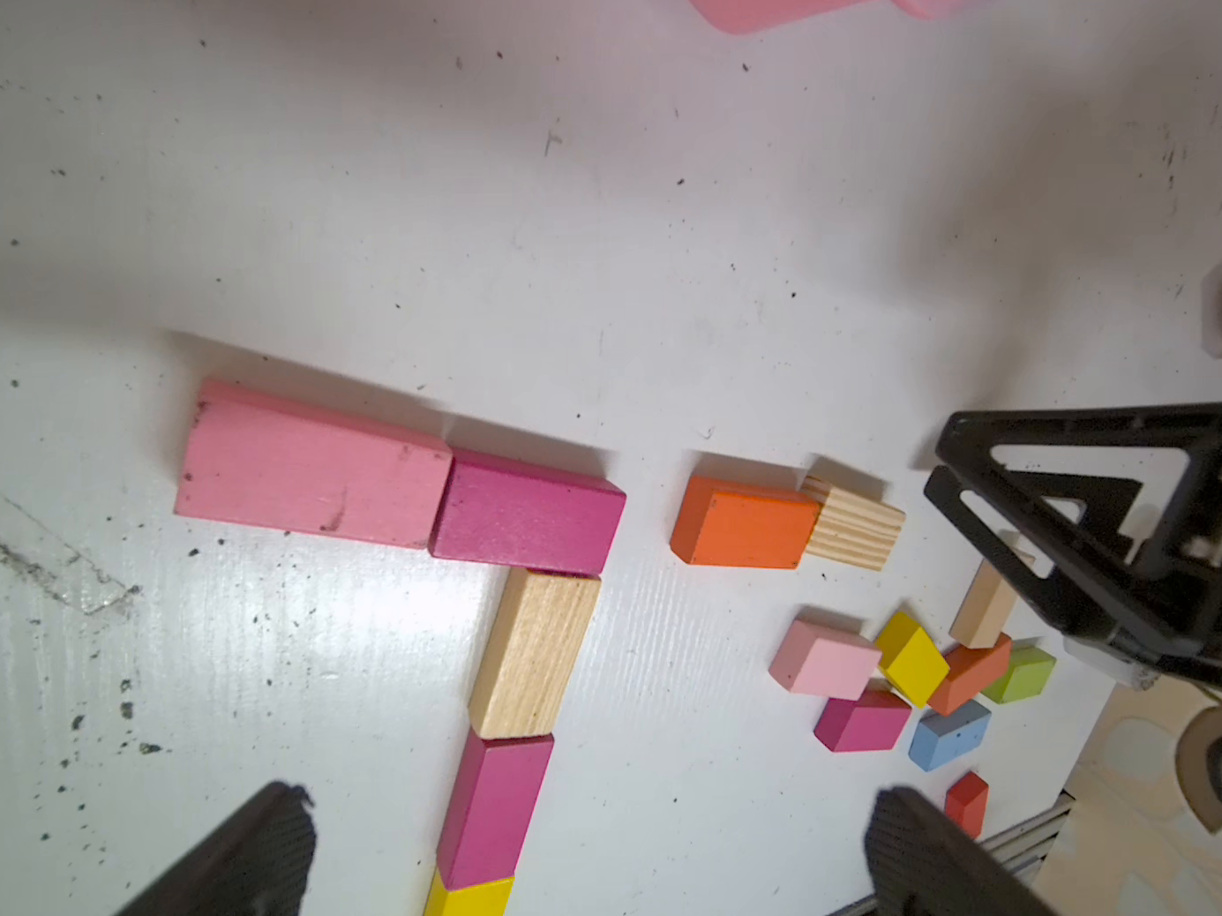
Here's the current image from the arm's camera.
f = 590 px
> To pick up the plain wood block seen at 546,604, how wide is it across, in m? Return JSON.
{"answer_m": 0.032}
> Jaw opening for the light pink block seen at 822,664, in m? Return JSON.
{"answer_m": 0.033}
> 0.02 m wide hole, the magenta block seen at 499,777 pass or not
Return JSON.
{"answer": false}
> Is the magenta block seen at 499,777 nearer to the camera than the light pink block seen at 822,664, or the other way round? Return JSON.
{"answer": "magenta block"}
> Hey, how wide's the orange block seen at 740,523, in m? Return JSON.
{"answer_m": 0.031}
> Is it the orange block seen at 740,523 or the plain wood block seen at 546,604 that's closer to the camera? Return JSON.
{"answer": "plain wood block"}
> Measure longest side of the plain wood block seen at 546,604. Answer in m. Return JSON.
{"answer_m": 0.060}
